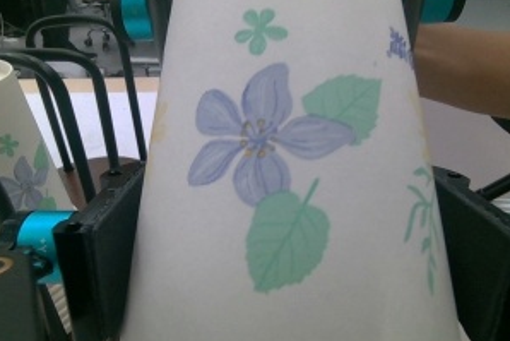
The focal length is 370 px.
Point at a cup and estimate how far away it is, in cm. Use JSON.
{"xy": [284, 199], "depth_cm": 6.3}
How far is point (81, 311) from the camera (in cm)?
7.2
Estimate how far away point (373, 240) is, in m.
0.063
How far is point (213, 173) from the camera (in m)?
0.067
